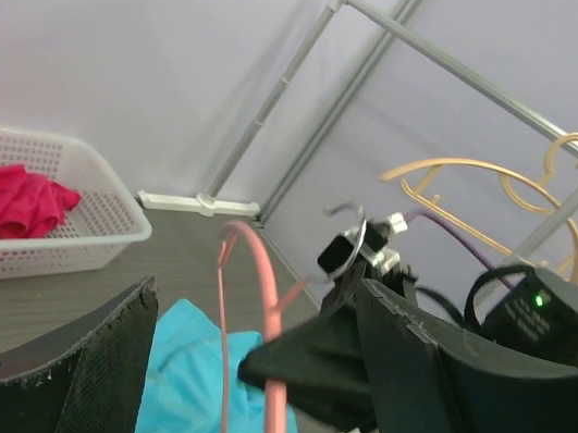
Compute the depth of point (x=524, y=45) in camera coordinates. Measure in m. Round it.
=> 0.84 m
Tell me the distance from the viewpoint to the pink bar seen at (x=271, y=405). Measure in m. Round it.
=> 0.21 m
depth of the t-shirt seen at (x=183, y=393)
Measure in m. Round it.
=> 0.53 m
